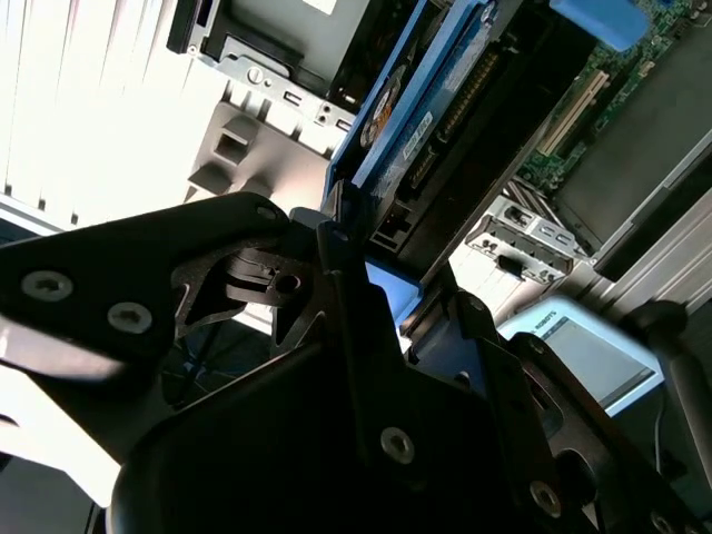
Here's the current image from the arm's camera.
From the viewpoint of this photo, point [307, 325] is 10.0 centimeters away.
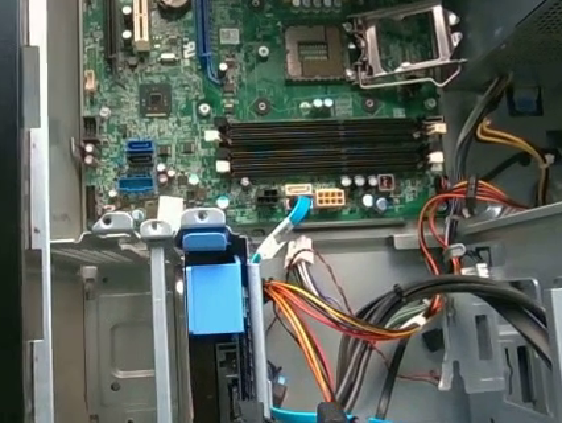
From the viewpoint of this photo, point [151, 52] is 35.4 centimeters away.
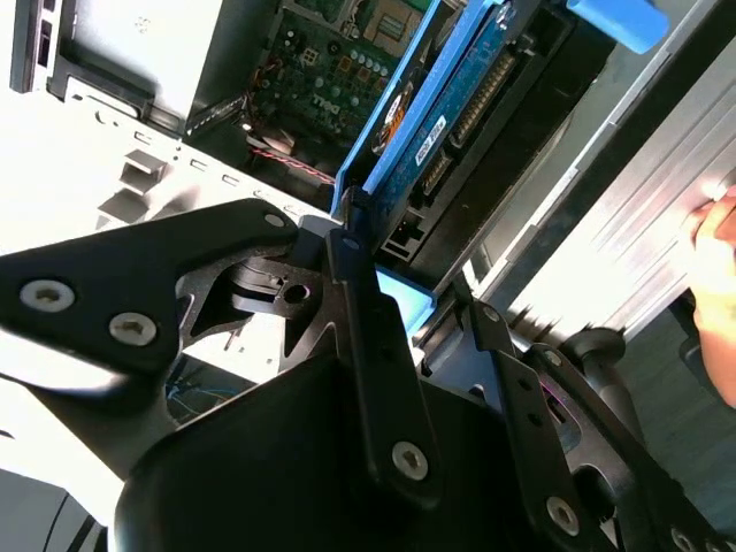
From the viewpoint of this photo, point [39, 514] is 101.4 centimeters away.
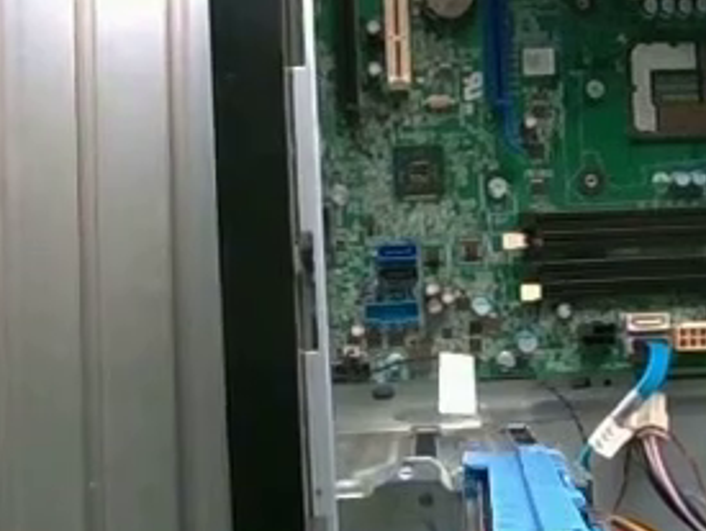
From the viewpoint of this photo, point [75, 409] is 45.1 centimeters away.
